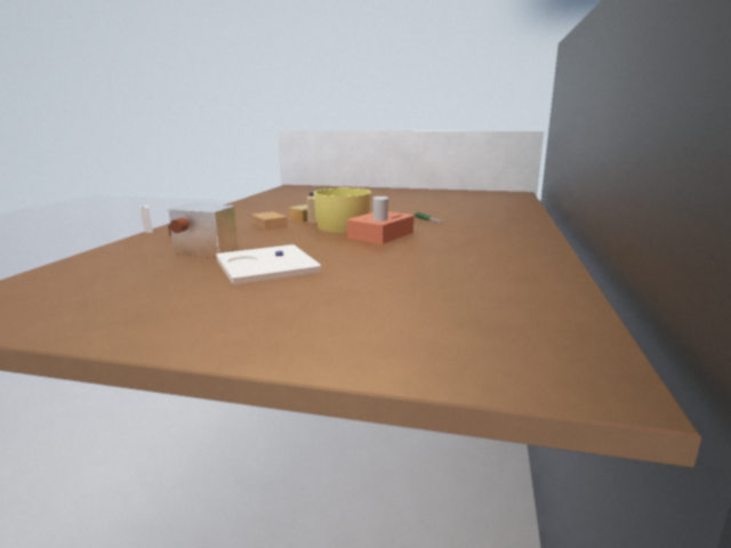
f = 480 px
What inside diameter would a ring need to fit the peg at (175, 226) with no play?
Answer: 2.3 cm.
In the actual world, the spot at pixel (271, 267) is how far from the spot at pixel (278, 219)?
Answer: 32.3 cm.
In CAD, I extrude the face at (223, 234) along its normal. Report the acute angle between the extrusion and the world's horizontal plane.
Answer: 0 deg.
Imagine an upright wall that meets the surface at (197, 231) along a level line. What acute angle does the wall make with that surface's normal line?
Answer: 90 deg.
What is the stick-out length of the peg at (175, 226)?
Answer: 1.8 cm.
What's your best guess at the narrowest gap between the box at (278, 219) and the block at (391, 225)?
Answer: 17.0 cm.
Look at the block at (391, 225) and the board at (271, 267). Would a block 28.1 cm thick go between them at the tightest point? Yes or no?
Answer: No.
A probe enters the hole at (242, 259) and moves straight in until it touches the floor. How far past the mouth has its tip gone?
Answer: 0.6 cm.
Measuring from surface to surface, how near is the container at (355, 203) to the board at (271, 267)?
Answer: 14.9 cm.
